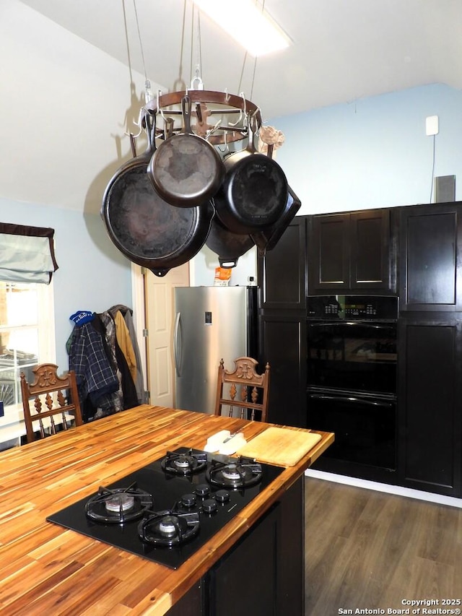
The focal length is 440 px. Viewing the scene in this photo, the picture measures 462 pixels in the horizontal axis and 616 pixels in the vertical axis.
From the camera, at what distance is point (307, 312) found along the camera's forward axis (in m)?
3.51

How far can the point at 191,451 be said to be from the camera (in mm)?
1829

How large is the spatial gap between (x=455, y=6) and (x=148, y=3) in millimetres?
1558

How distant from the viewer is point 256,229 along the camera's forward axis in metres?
1.47

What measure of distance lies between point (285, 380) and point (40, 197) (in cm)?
246

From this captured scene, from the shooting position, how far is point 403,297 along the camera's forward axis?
3.13 m

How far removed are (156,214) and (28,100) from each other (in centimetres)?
184

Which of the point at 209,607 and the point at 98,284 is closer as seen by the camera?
the point at 209,607

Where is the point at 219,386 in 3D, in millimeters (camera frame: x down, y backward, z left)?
(473, -2650, 72)

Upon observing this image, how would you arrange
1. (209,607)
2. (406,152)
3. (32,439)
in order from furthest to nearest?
(406,152)
(32,439)
(209,607)

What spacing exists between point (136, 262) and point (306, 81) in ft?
8.10

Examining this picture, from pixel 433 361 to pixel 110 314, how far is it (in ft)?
9.19

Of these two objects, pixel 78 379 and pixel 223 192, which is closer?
pixel 223 192

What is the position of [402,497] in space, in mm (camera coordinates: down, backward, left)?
(1395, -3238, -1260)

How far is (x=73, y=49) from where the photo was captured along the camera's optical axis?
2592mm

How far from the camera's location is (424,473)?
3105 millimetres

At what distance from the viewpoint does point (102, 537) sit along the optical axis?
48.1 inches

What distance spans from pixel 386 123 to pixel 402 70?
0.49 meters

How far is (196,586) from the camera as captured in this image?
1206mm

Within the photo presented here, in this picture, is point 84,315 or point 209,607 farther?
point 84,315

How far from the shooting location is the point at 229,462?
169cm

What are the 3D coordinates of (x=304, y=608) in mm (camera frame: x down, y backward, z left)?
(1313, -1928, -320)

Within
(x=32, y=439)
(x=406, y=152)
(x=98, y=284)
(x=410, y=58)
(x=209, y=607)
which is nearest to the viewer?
(x=209, y=607)
